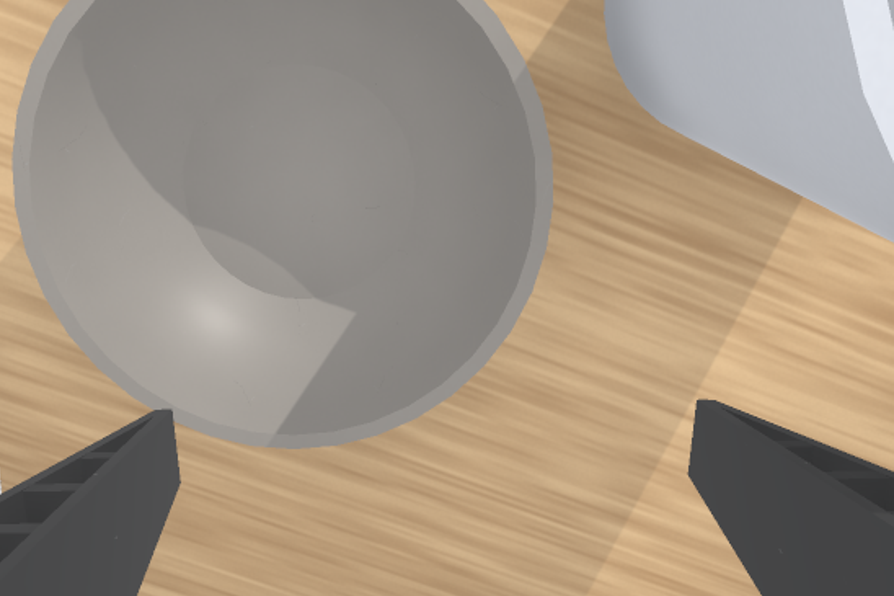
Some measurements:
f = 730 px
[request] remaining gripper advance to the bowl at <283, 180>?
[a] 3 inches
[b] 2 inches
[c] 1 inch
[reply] [b] 2 inches
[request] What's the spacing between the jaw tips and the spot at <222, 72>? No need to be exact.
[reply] 3 inches.
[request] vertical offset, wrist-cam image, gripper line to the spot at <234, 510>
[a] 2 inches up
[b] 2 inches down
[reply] [b] 2 inches down
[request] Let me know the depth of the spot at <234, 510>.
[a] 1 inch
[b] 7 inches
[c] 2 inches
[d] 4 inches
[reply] [b] 7 inches
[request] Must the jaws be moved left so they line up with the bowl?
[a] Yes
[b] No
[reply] [a] Yes
